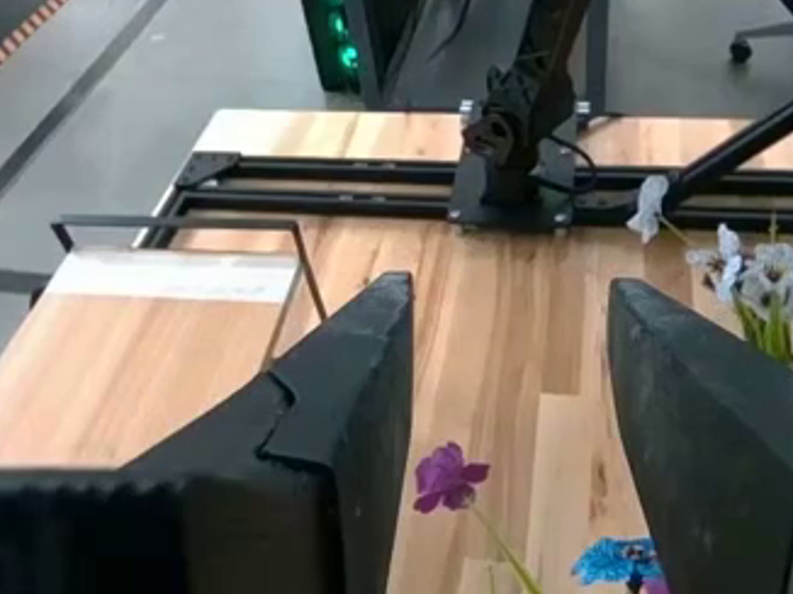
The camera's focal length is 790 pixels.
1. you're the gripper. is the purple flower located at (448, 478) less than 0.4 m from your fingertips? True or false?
True.
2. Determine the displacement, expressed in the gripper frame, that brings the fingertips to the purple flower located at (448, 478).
0.012 m to the left, 0.190 m down, 0.189 m forward.
